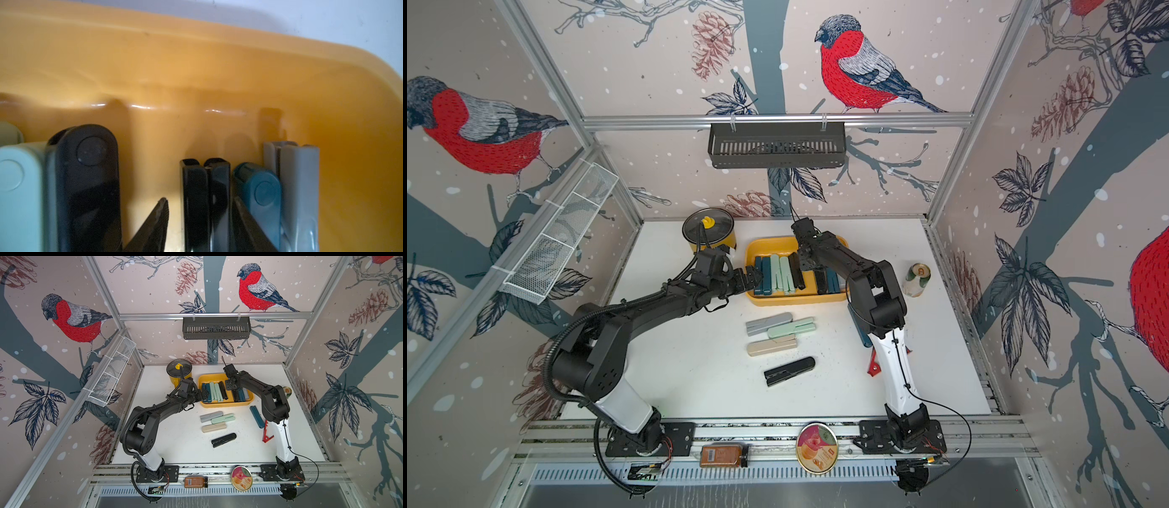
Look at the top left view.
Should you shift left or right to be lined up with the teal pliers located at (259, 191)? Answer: right
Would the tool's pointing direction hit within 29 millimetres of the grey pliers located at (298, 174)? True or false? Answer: false
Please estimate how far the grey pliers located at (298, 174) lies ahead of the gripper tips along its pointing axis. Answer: It's 1.3 centimetres.
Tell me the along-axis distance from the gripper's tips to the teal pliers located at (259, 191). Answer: The teal pliers located at (259, 191): 0.9 centimetres.
